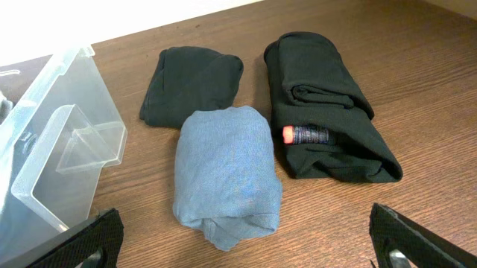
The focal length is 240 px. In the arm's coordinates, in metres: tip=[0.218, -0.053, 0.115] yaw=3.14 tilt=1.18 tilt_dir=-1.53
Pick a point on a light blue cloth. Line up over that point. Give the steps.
Light blue cloth: at (227, 197)
Going straight down, the gripper lands: below the image
Error right in the image ~ -0.015 m
Error up in the image ~ 0.049 m
Image right, in the arm's axes = (cos(yaw), sin(yaw)) = (cos(3.14), sin(3.14)) = (-1.000, 0.002)
Image up, in the arm's axes = (-sin(yaw), cos(yaw)) = (-0.002, -1.000)
Move = error right * image right + error up * image up = -0.015 * (-1.000, 0.002) + 0.049 * (-0.002, -1.000) = (0.015, -0.049) m
Goal = tip + move = (0.218, -0.053) + (0.015, -0.049) = (0.233, -0.102) m
Length of the move = sqrt(0.015**2 + (-0.049)**2) = 0.051 m
Lined up before the move (within 0.02 m)? 0.051 >= 0.02, so no
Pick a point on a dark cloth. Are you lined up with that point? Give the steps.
Dark cloth: at (318, 99)
Going straight down, the gripper lands: below the image
Error right in the image ~ 0.078 m
Error up in the image ~ 0.164 m
Image right, in the arm's axes = (cos(yaw), sin(yaw)) = (cos(3.14), sin(3.14)) = (-1.000, 0.002)
Image up, in the arm's axes = (-sin(yaw), cos(yaw)) = (-0.002, -1.000)
Move = error right * image right + error up * image up = 0.078 * (-1.000, 0.002) + 0.164 * (-0.002, -1.000) = (-0.078, -0.164) m
Goal = tip + move = (0.218, -0.053) + (-0.078, -0.164) = (0.140, -0.217) m
Length of the move = sqrt((-0.078)**2 + (-0.164)**2) = 0.182 m
Lined up (within 0.02 m)? 0.182 >= 0.02, so no
